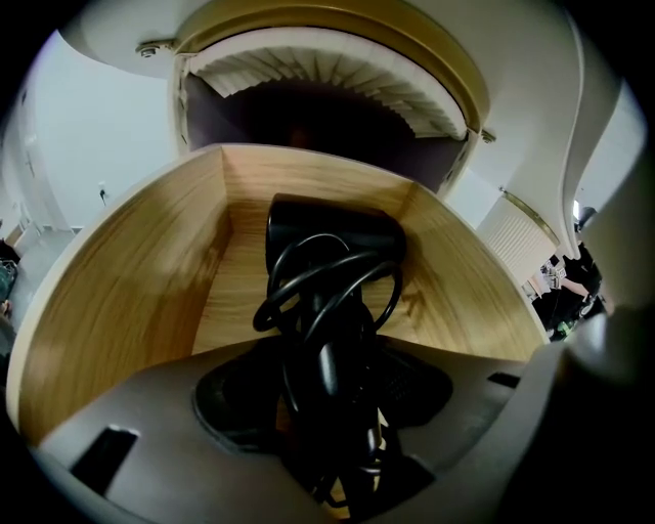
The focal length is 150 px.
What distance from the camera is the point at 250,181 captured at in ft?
0.417

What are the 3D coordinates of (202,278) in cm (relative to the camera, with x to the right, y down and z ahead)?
(-10.3, 1.4, 10.6)

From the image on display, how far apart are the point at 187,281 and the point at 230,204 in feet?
0.296

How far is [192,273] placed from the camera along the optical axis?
93mm

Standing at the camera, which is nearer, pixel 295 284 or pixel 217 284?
pixel 295 284

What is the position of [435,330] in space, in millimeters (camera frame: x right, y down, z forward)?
(94, 59, 112)

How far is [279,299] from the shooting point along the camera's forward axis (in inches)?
3.28

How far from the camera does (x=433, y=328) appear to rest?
11.5 centimetres

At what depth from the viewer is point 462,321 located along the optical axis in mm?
89

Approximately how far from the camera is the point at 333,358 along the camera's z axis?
81 mm

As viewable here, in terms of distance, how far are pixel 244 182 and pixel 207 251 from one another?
0.236 feet

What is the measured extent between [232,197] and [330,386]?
0.178 meters

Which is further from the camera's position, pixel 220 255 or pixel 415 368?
pixel 220 255

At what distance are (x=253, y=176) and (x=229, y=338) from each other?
141 mm

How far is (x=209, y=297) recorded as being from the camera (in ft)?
0.377

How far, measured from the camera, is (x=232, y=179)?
123mm

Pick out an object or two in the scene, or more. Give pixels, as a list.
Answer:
- open wooden drawer [133, 266]

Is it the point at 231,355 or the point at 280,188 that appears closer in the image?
the point at 231,355
